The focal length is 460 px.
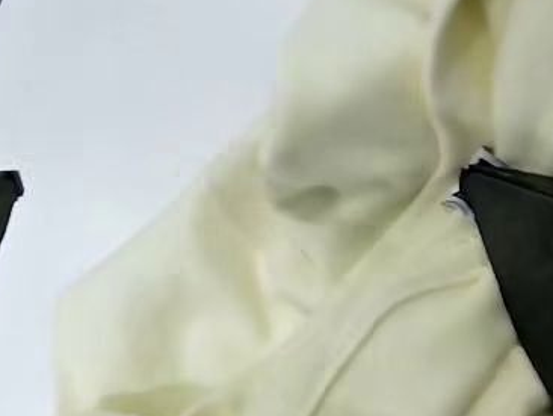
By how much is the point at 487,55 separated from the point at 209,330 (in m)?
0.108

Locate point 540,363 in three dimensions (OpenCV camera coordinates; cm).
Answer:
(4.3, 2.5, 7.7)

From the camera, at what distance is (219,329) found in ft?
0.467

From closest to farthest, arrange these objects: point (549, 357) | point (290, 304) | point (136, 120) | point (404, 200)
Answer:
1. point (549, 357)
2. point (404, 200)
3. point (290, 304)
4. point (136, 120)

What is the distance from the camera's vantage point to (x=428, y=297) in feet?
0.320

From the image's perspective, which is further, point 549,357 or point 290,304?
point 290,304

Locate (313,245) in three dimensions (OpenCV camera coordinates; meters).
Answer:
(0.009, 0.009, 0.107)

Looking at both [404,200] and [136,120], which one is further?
[136,120]

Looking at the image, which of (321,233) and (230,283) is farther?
(230,283)

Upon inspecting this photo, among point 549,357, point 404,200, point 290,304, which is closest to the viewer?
point 549,357

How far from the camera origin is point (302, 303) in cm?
12.9

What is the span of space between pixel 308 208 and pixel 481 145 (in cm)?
3.9

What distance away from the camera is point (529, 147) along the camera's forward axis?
7.8 centimetres

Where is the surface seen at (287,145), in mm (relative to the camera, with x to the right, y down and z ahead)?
(2, -14, 100)

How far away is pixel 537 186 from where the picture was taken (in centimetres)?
7.4

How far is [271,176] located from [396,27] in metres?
0.041

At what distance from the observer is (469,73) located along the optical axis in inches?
3.18

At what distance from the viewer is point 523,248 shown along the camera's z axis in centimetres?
7.5

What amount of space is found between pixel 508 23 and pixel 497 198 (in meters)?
0.036

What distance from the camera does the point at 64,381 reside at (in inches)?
7.15

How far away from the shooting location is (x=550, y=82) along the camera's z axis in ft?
0.277

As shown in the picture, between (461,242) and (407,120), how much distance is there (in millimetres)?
27

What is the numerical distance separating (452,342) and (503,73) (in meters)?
0.052
